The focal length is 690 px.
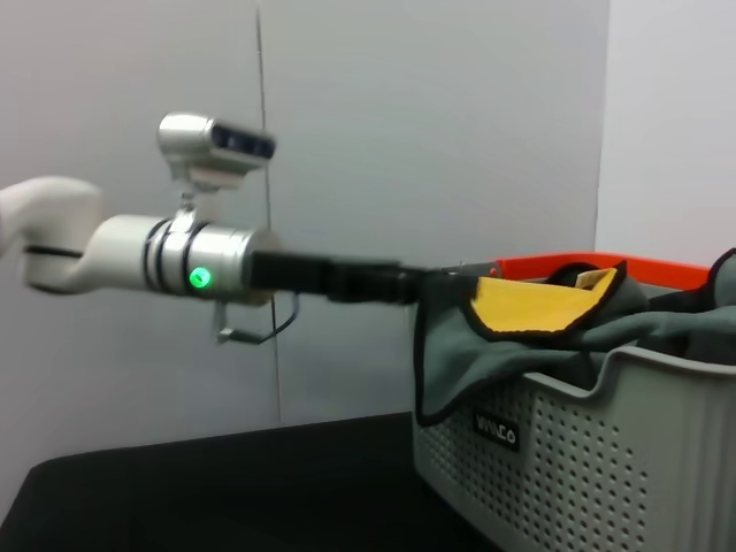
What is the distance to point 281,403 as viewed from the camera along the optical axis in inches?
31.74

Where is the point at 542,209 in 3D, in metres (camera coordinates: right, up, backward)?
(0.199, 0.082, -0.840)

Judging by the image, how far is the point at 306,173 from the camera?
2.481 ft

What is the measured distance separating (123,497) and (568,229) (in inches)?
22.67

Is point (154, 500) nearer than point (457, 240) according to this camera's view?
Yes

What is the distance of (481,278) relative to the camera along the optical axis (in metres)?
0.563

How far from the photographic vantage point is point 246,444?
763 millimetres

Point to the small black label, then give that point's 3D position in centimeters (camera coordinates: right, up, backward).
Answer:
[495, 431], at (8.9, -11.5, -52.4)

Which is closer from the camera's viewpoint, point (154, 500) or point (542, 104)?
point (154, 500)

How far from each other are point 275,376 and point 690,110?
521 mm

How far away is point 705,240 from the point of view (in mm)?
701

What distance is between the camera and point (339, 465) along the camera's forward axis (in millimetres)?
715

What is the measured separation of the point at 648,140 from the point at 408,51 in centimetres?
27.9

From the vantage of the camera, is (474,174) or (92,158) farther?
(474,174)

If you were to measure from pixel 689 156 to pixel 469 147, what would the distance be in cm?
22.9

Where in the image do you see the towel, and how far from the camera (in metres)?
(541, 316), 0.519 metres

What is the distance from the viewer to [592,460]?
17.29 inches

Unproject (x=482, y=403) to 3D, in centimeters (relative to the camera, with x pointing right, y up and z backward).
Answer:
(8.1, -9.6, -53.4)

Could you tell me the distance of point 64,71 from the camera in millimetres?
678
